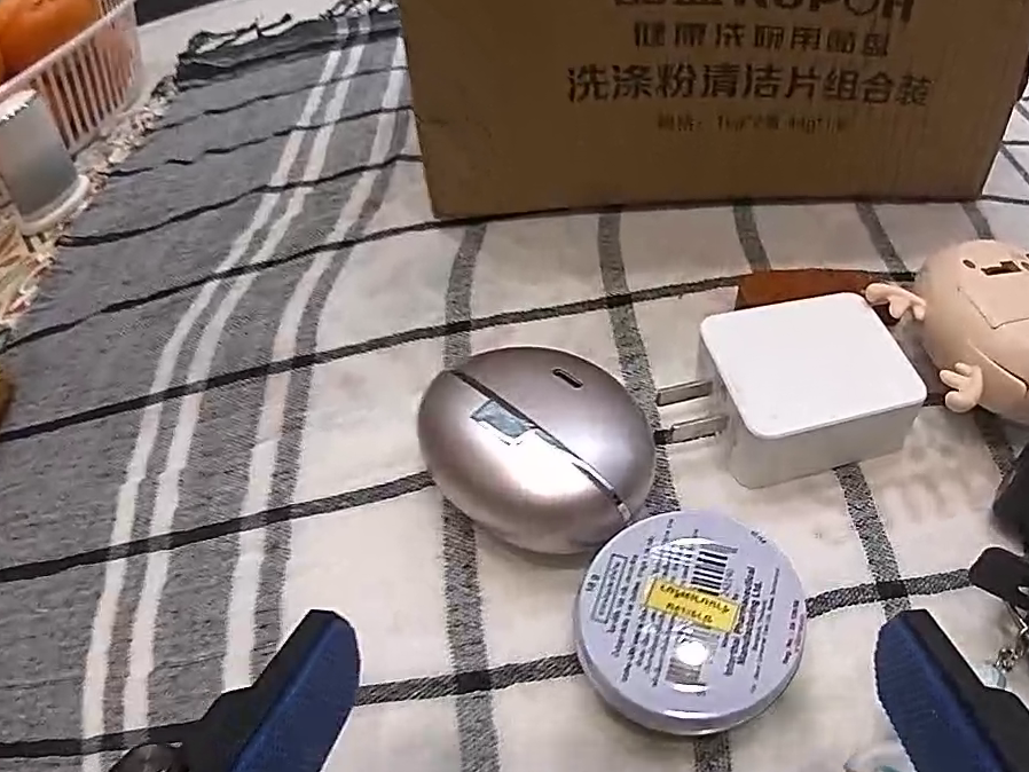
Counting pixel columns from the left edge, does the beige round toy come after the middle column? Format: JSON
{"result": "yes"}
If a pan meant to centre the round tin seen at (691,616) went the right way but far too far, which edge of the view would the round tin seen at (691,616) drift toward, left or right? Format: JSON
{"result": "left"}
